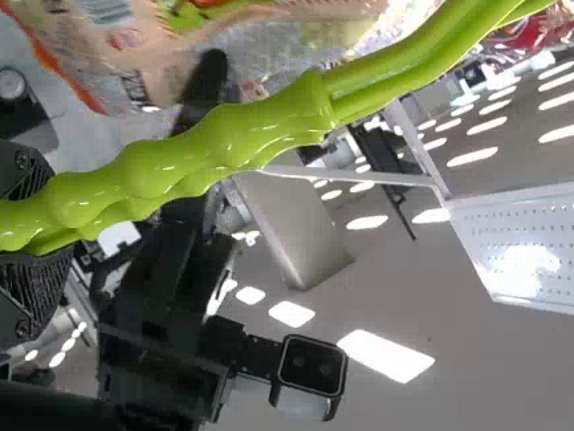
**Can you tell if the surface at (235, 151) is closer to the camera than the surface at (179, 220)?**
yes

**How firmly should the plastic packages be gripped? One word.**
Gently

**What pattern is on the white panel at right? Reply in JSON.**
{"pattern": "rows of small holes"}

**Depth comparison between the surface at (84, 423) and the spot @ (235, 149): which is farther?**
the surface at (84, 423)

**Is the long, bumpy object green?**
Yes, the long, bumpy object is bright green.

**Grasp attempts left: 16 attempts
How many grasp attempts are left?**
There are 16 grasp attempts left.

**In this picture, how far from the camera is the surface at (204, 153) (centimetres)?**
about 12.3 cm

